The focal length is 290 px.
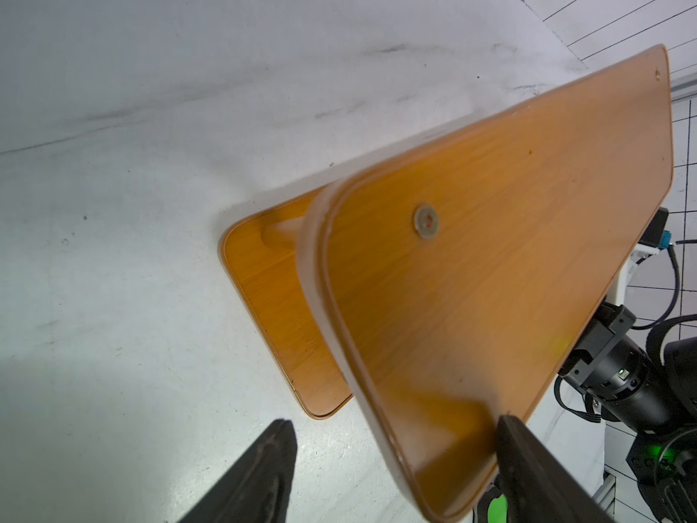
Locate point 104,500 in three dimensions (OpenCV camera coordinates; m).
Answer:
(-0.119, 0.110, 0.162)

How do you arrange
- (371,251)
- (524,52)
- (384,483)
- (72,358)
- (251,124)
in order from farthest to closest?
(524,52) > (384,483) > (251,124) > (72,358) > (371,251)

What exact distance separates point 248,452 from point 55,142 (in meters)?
0.158

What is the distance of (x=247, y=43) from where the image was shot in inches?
7.38

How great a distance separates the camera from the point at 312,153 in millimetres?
209

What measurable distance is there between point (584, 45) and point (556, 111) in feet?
1.621

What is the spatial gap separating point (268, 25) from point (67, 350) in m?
0.197

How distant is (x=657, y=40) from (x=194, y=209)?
654 mm

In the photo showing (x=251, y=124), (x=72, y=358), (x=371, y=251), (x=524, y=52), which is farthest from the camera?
(x=524, y=52)

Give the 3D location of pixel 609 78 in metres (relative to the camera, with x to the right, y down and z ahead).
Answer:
(0.133, -0.088, 0.133)

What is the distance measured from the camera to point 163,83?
16.9 cm

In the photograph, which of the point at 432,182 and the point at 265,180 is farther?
the point at 265,180

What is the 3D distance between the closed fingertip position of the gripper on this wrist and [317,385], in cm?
12.1

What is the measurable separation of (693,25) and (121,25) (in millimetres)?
658

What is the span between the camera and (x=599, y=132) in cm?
12.8

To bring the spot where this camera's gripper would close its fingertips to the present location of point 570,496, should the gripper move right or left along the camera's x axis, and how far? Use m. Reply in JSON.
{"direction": "right", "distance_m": 0.034}

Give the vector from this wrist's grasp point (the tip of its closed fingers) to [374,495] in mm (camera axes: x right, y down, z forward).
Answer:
(10, 132, 149)

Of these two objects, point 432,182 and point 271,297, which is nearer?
point 432,182

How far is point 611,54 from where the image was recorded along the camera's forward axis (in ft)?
1.380

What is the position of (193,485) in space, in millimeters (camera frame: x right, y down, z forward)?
(-87, 119, 180)

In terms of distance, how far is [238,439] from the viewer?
0.626 ft

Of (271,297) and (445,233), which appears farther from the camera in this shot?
(271,297)

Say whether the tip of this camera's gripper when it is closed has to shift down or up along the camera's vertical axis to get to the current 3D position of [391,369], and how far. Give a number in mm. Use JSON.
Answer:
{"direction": "up", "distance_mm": 27}

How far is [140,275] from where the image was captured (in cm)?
16.6

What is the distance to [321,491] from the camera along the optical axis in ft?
0.721

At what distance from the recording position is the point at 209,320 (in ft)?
0.597

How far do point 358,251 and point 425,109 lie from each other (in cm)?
24.5
